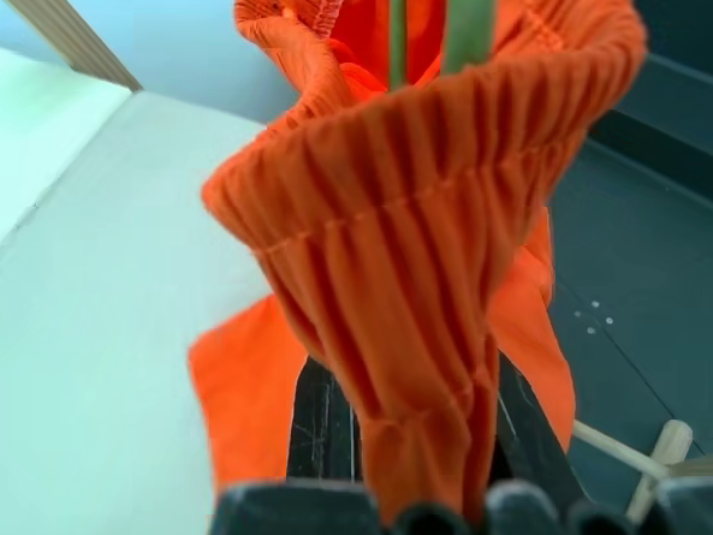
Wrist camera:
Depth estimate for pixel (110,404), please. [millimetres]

I'd say 362 mm.

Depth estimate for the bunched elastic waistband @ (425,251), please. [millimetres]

I'd say 68 mm.

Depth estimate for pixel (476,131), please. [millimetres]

I'd say 67 mm.

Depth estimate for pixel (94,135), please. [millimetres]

I'd say 561 mm.

